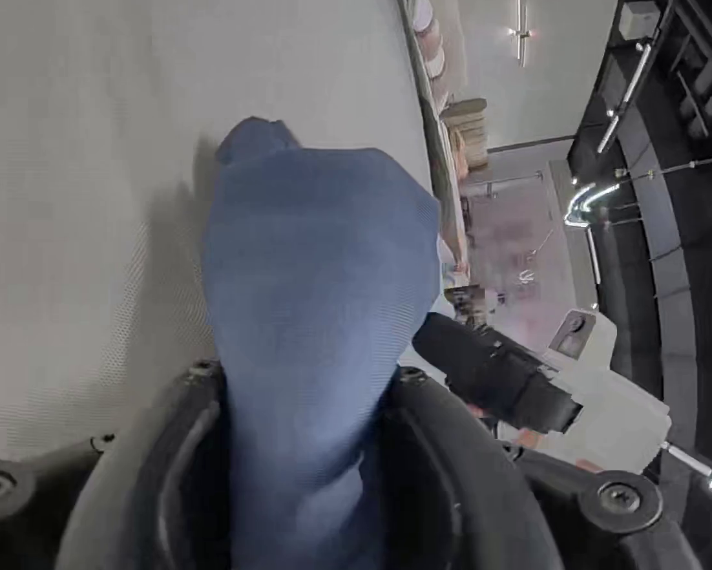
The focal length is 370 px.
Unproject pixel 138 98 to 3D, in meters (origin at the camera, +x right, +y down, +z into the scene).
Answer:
(-0.069, -0.056, 0.091)

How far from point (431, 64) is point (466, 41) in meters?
0.842

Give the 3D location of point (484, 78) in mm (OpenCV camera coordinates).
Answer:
(1619, -2385, 3776)

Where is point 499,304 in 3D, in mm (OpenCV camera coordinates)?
(2745, 450, 6809)

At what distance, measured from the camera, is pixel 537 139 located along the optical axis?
205.47 inches

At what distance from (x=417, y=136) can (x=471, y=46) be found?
3368 mm

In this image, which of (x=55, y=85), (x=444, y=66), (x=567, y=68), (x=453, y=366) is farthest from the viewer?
(x=567, y=68)

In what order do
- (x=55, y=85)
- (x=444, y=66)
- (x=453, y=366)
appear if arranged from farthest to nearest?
(x=444, y=66) > (x=453, y=366) > (x=55, y=85)

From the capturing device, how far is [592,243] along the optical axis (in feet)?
17.107

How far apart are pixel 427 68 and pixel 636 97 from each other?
2.397 meters

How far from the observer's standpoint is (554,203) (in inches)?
242.56

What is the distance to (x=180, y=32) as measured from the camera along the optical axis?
10.6cm

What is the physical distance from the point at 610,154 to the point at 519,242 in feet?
8.388

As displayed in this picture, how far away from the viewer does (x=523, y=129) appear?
4.918 meters

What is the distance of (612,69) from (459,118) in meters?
2.230

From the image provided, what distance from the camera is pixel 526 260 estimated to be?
21.308ft

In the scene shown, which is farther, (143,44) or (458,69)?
(458,69)

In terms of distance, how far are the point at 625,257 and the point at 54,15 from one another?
6.036 metres

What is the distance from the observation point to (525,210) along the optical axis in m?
6.537

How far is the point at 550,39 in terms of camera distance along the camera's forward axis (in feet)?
10.067

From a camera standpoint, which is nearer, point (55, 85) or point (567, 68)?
point (55, 85)

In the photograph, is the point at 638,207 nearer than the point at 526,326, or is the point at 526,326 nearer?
the point at 638,207

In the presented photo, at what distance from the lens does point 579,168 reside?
5575 mm
